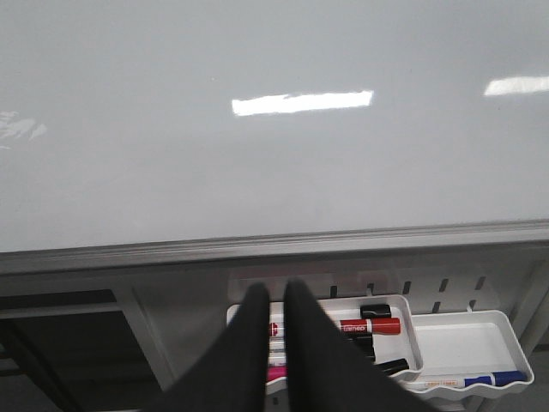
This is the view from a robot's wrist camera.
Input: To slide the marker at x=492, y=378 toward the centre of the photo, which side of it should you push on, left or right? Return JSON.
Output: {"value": "right"}
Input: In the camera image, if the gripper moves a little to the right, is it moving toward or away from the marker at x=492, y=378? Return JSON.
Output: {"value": "toward"}
